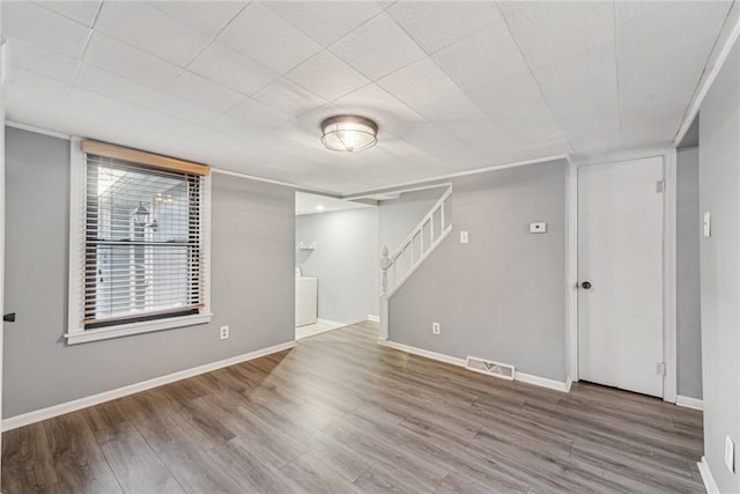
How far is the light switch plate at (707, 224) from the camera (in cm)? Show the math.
Edges: (706, 211), (706, 237)
True size ≈ 13.9 cm
Size in the image = 237 − 211 = 26 px
Focal length ≈ 310 px
Distance = focal length × true size ÷ size in the image = 310 × 13.9 ÷ 26 = 165.7 cm
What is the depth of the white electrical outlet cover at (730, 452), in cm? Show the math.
Edges: (730, 436), (730, 472)
True size ≈ 15.8 cm
Size in the image = 472 − 436 = 36 px
Distance = focal length × true size ÷ size in the image = 310 × 15.8 ÷ 36 = 136.1 cm
